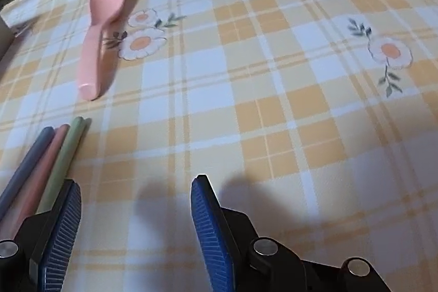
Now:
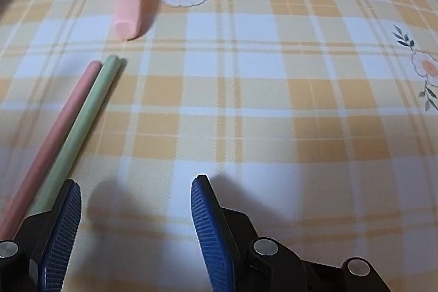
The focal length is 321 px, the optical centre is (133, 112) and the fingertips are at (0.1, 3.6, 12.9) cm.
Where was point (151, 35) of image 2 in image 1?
[111, 92]
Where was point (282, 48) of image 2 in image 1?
[230, 76]
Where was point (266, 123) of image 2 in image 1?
[214, 152]
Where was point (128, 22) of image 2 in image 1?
[89, 85]
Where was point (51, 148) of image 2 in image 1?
[32, 202]
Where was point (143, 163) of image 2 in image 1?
[106, 206]
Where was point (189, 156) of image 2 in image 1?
[144, 195]
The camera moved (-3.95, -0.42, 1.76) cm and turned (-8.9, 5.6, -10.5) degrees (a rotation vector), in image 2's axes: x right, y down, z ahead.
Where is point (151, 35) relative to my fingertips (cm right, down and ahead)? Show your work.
Same point in image 1: (111, 92)
Lens distortion: small
Without the rotation = (111, 92) rotated by (8.9, -5.6, 10.5) degrees = (87, 34)
Parallax in x = 87 - 151 = -64 px
Pixels from centre = 87 - 133 = -46 px
Depth = (focal length * move right - pixels from centre * move ahead) / parallax = (321 * (-3.95) - (-46) * 1.76) / (-64) = (-1267.95 - (-80.96)) / (-64) = -1186.99 / (-64) = 18.5 cm
Right of the camera = (x - centre x) * depth / focal length = (151 - 133) * 18.5 / 321 = 1.0 cm
Down from the camera = (y - centre y) * depth / focal length = (35 - 112) * 18.5 / 321 = -4.4 cm
From the fingertips = (right, down, depth) - fingertips = (1.0, -4.4, 18.5) - (0.1, 3.6, 12.9) = (0.9, -8.0, 5.6) cm
If I closed now, would that point be between the fingertips? no
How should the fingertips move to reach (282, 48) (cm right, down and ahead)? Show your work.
Same point in image 1: (230, 76)
Lens distortion: too large to triangulate
Depth ~ 16.4 cm
Right of the camera ~ 8.4 cm
Down from the camera ~ -3.6 cm
From the fingertips = (right, down, depth) - fingertips = (8.4, -3.6, 16.4) - (0.1, 3.6, 12.9) = (8.3, -7.2, 3.5) cm
If I closed now, would that point be between the fingertips? no
